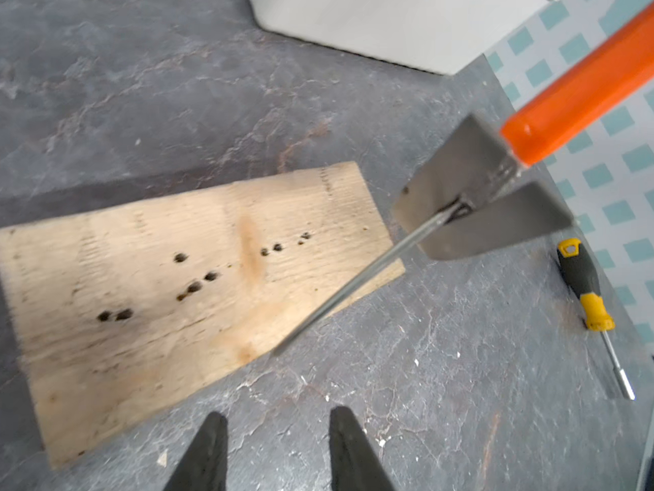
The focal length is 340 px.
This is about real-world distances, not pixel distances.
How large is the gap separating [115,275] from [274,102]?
190 mm

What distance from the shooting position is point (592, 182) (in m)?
0.61

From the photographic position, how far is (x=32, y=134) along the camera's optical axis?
0.499ft

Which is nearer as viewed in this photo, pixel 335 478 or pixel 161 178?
pixel 335 478

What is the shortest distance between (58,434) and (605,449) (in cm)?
49.3

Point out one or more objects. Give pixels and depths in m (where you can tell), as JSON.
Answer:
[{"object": "yellow-handled screwdriver", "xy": [584, 286], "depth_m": 0.470}, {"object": "wooden board", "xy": [188, 292], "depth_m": 0.141}, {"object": "long thin nail", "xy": [360, 281]}]

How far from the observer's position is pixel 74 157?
162 mm

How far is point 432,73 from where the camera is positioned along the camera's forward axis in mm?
463

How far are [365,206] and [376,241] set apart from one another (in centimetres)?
2.3

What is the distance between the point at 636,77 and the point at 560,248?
0.45 metres

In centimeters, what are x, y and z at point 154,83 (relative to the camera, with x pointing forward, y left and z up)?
(20.5, 11.3, 9.9)

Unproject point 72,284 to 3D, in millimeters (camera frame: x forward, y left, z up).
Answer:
(114, 94, -14)

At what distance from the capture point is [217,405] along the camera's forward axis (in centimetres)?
17.0

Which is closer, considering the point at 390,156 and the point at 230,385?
the point at 230,385

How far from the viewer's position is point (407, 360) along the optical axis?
26.5 centimetres

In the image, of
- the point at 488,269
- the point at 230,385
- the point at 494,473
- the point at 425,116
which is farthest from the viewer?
the point at 425,116

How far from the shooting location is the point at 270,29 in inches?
11.03

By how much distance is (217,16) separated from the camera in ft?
0.85
